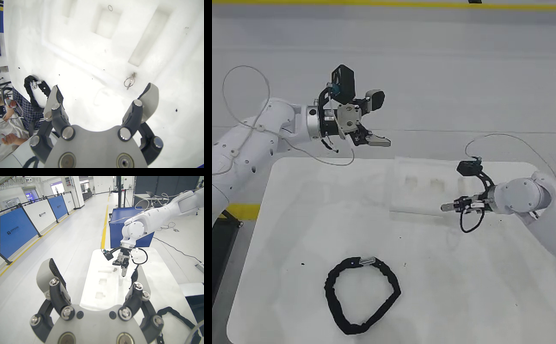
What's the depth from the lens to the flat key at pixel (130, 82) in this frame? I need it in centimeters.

15.0cm

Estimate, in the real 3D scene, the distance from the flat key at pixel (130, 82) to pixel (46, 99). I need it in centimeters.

39.4cm

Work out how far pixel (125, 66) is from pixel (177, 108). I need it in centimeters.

15.5cm

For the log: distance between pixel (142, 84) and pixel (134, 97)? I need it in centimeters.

6.1cm

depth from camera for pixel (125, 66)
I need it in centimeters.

14.8cm

